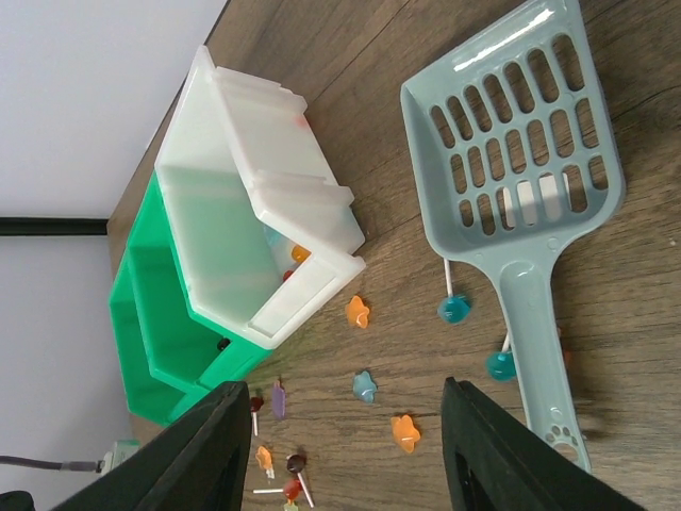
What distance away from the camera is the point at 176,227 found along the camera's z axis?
32.2 centimetres

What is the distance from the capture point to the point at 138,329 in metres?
0.502

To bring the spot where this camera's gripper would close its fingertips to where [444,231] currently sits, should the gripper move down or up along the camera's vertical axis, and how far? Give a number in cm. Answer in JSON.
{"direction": "up", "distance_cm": 4.6}

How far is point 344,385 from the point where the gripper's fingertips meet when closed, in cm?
21.3

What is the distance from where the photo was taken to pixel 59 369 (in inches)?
30.10

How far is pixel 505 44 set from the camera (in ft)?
0.594

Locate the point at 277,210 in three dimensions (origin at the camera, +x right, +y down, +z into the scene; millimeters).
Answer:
(-34, -25, 228)

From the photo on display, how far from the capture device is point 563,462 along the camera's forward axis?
59mm

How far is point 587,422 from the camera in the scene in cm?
17.8

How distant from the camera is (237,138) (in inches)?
9.66

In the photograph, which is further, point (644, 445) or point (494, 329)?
point (494, 329)

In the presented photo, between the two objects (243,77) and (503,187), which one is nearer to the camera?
(503,187)

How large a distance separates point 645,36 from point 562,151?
0.049 meters

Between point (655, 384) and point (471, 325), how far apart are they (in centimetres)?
8.1

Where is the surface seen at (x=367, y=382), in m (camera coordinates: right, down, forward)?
(0.020, 0.086, 0.279)

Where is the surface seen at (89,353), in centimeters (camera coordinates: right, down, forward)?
(-48.5, 19.2, 80.3)

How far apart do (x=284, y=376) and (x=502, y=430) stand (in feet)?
1.014

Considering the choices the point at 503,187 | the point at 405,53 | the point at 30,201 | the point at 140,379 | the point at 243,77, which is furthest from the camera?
the point at 30,201

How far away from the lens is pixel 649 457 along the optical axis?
16.1 centimetres

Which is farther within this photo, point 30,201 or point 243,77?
point 30,201

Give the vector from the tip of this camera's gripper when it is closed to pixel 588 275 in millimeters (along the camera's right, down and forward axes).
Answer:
(105, -26, 80)

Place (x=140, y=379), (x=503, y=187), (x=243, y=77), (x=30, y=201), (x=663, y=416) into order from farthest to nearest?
(x=30, y=201), (x=140, y=379), (x=243, y=77), (x=503, y=187), (x=663, y=416)

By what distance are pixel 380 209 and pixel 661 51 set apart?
154 mm

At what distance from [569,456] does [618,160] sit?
0.128m

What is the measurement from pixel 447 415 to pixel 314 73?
11.08 inches

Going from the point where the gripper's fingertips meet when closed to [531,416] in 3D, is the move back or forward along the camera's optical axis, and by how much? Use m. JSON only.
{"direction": "forward", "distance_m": 0.079}

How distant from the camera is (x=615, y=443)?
17.0cm
